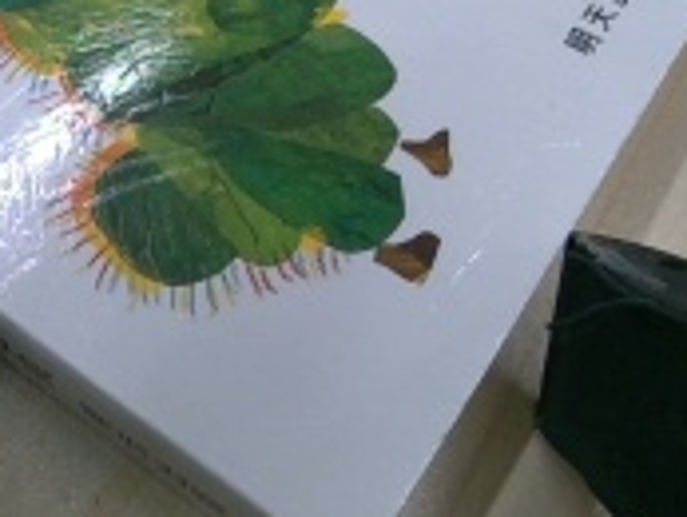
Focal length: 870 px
Q: Quick one: depth of pixel (462, 507)?
A. 7.0 cm B. 4.7 cm C. 10.4 cm D. 15.5 cm
A: C
Q: What's the range from the camera to pixel (133, 129)?
A. 5.5 cm B. 9.0 cm
A: B
Q: What distance is pixel (291, 340) from the camera at?
A. 8.4 cm B. 4.2 cm C. 1.0 cm D. 2.1 cm
A: A
Q: Quick sanity check: pixel (367, 276) more than 11 cm out from the camera?
A. No B. Yes
A: A
Q: how far away is pixel (279, 17) from the camera in this shot
A. 6.9 cm B. 10.1 cm
A: B
Q: Find the depth of pixel (224, 280).
A. 39.0 cm B. 83.8 cm C. 18.2 cm D. 8.5 cm
A: D
Q: What is the depth value of pixel (212, 73)?
A. 54.0 cm B. 30.3 cm C. 9.6 cm D. 17.0 cm
A: C
